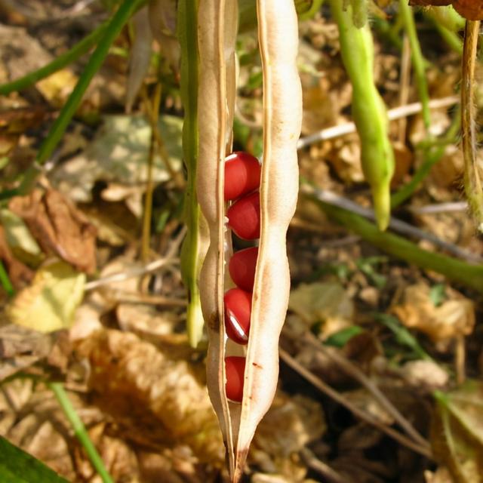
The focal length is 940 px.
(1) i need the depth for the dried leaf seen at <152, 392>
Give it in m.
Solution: approximately 0.191 m
